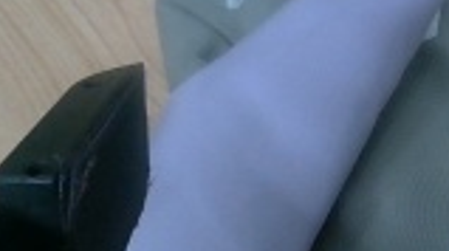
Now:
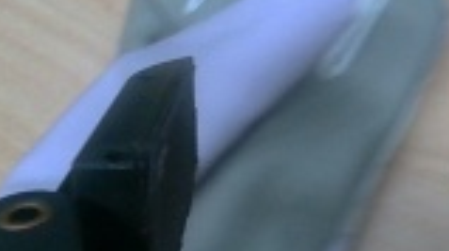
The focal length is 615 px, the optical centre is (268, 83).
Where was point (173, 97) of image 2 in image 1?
on the gripper
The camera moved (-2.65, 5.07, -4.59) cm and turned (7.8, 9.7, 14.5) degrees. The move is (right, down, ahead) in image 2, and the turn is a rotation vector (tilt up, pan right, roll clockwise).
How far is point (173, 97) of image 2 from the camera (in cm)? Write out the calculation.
In image 1: it moves with the camera, so can't triangulate
Estimated depth ≈ 9.0 cm
